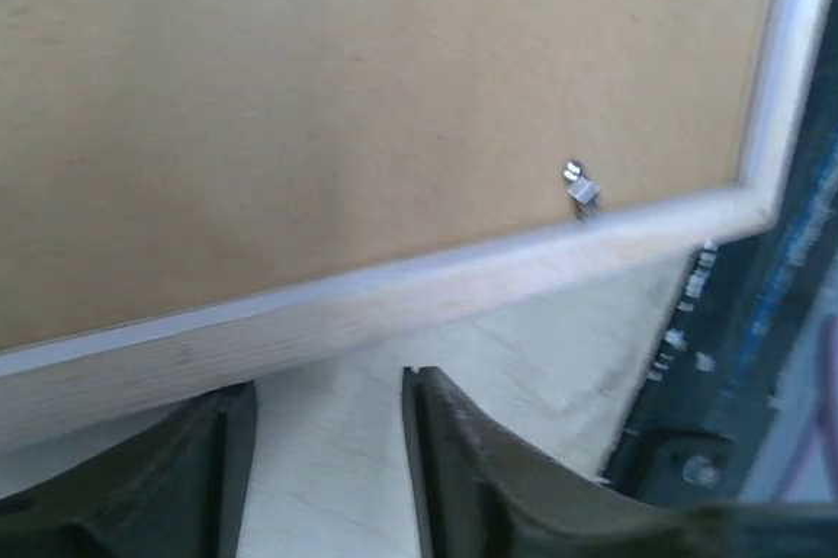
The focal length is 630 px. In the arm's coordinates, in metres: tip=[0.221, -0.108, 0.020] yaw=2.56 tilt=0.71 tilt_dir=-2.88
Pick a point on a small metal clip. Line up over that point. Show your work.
Small metal clip: at (584, 191)
Spot straight below the gripper: (314, 365)
Offset right in the picture ≈ 0.095 m
Offset up in the picture ≈ 0.035 m
Picture right, in the arm's axes = (cos(yaw), sin(yaw)) = (cos(2.56), sin(2.56)) = (-0.836, 0.549)
Picture up, in the arm's axes = (-sin(yaw), cos(yaw)) = (-0.549, -0.836)
Move = offset right * picture right + offset up * picture up = 0.095 * (-0.836, 0.549) + 0.035 * (-0.549, -0.836) = (-0.099, 0.023) m
New position = tip + move = (0.221, -0.108) + (-0.099, 0.023) = (0.122, -0.085) m
Distance to move = sqrt((-0.099)^2 + 0.023^2) = 0.102 m
Lined up before the move (within 0.02 m)? 0.102 >= 0.02, so no
